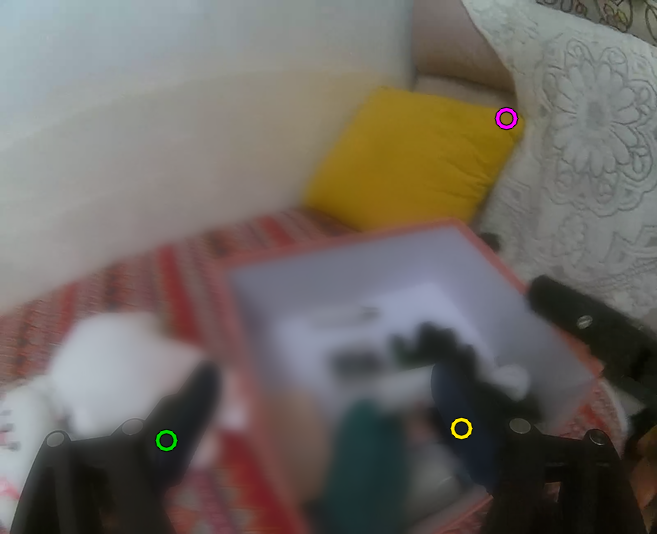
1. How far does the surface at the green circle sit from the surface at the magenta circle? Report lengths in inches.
21.4 inches
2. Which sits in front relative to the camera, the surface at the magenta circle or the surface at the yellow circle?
the surface at the yellow circle
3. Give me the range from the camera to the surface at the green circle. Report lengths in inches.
2.1 inches
